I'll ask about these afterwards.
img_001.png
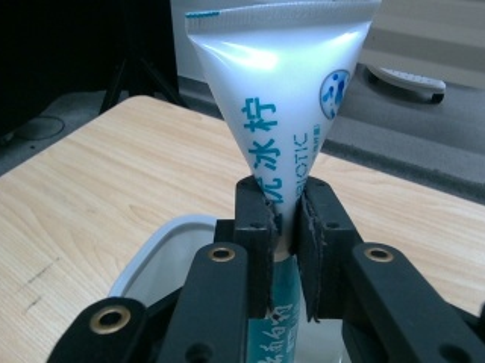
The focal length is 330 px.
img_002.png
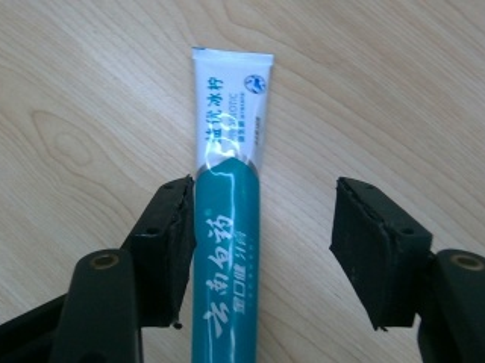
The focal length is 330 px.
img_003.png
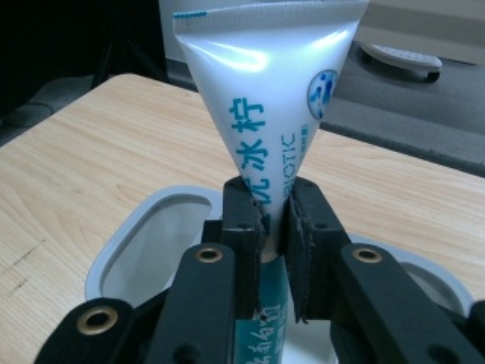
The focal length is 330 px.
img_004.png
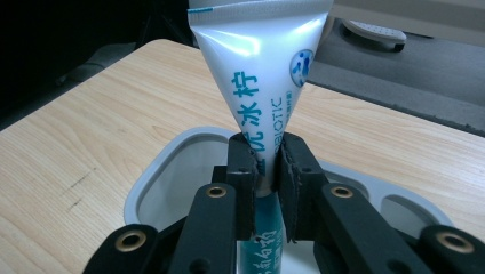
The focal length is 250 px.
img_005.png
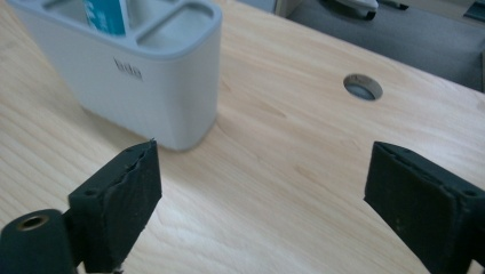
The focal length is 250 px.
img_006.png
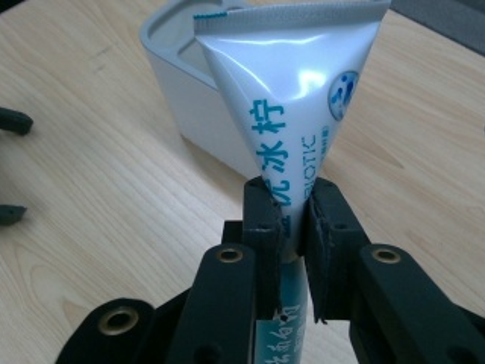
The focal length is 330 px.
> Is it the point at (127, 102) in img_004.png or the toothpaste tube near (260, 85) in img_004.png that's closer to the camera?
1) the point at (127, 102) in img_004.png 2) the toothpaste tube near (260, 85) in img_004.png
2)
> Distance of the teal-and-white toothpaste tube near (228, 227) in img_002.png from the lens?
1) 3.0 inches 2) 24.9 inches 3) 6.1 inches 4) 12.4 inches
3)
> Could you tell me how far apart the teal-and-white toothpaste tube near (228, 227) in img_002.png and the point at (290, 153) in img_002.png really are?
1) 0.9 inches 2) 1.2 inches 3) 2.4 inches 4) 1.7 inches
3)
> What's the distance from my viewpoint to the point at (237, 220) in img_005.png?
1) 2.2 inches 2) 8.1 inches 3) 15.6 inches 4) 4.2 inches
2)
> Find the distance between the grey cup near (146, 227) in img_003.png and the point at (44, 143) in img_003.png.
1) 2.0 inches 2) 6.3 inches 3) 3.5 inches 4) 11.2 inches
4)
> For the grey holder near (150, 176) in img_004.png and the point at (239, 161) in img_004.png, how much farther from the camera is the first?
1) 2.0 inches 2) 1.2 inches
1)
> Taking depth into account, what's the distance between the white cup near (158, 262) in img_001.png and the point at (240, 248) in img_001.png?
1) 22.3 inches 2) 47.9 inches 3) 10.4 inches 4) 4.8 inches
4)
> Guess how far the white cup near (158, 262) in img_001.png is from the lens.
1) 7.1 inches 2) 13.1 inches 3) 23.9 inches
1)
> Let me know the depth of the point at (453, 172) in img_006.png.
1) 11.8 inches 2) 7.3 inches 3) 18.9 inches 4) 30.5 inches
1)
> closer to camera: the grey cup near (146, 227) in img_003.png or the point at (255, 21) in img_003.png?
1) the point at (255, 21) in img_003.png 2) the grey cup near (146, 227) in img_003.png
1)
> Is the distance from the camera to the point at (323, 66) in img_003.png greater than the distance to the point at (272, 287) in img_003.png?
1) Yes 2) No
2)
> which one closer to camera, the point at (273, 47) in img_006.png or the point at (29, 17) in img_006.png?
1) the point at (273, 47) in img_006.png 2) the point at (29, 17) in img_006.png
1)
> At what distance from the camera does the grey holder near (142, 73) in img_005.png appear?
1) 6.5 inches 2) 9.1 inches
1)
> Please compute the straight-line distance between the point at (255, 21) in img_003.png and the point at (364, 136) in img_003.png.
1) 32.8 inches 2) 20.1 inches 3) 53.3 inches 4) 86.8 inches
3)
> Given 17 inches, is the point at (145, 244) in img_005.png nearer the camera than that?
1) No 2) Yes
2)
